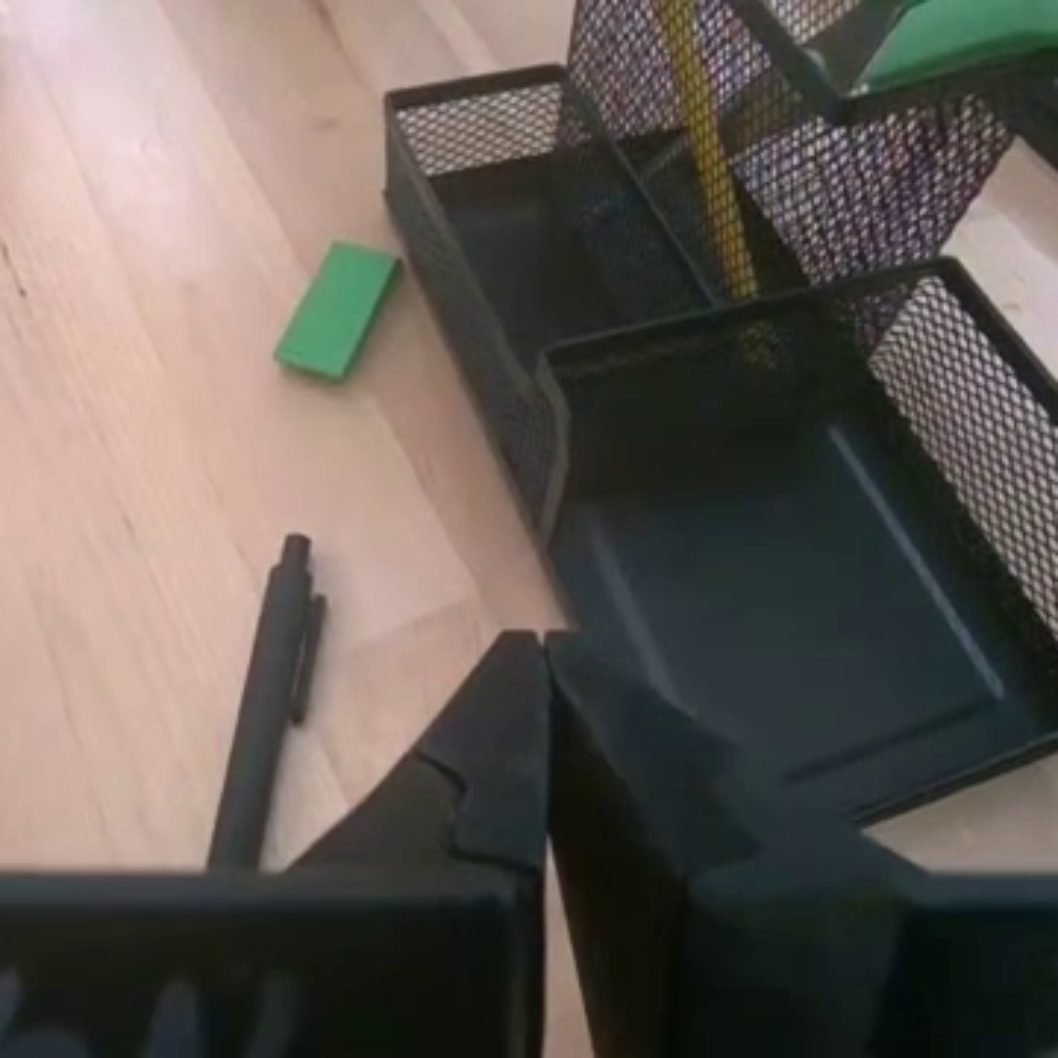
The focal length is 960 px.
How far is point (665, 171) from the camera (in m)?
0.245
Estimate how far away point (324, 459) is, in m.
0.241
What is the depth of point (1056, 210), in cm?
30.2
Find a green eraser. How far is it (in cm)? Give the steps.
Location: (327, 327)
Opposite edges: (305, 294), (369, 325)
Size in the image = sqrt((369 - 305)^2 + (325 - 294)^2) = 71 px
Physical size ≈ 2.0 cm
Distance from the camera = focal length * physical size / size in the image = 960 * 2.0 / 71 = 27.0 cm
